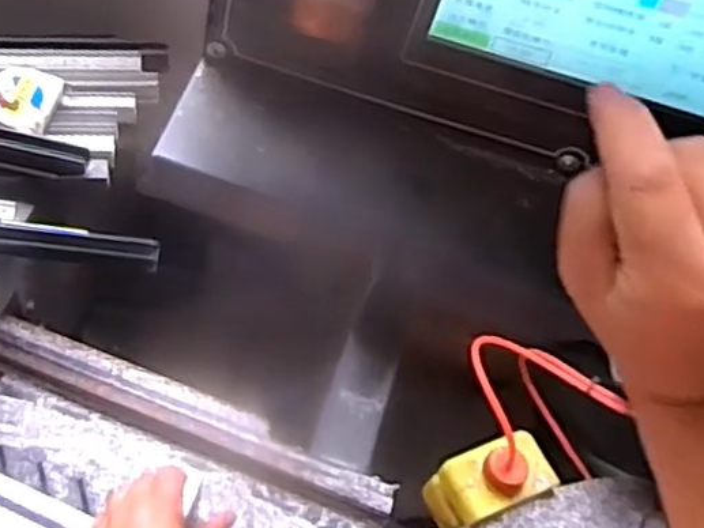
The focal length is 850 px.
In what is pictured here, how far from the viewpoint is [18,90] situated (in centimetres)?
78.1

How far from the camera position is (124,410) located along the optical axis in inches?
32.05

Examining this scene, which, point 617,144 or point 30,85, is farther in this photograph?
point 30,85

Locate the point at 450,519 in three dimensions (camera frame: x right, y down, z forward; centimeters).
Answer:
(8.9, 24.5, 85.7)

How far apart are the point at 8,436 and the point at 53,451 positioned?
49 millimetres

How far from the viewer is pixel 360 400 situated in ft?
2.92

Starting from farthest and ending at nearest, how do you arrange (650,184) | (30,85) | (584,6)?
(30,85)
(584,6)
(650,184)

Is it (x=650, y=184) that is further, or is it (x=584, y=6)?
(x=584, y=6)

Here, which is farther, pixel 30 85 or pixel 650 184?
pixel 30 85

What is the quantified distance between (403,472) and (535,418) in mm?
139

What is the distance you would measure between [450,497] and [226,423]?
22.5 centimetres

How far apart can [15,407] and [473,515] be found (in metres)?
0.45

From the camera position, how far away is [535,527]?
2.759 ft

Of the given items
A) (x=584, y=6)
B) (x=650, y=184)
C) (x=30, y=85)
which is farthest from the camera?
(x=30, y=85)

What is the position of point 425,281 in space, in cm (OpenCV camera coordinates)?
(6.9, 1.6, 87.8)

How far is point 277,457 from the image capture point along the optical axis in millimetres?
819

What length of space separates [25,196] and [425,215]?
1.299 ft

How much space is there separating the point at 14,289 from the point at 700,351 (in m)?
0.67

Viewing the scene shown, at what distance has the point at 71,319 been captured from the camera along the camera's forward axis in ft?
3.53

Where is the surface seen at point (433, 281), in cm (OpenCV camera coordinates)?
(7.7, 1.6, 87.9)

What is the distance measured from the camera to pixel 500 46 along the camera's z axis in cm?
38.7

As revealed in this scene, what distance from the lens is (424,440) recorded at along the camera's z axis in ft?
2.91

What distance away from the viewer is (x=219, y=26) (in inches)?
16.44
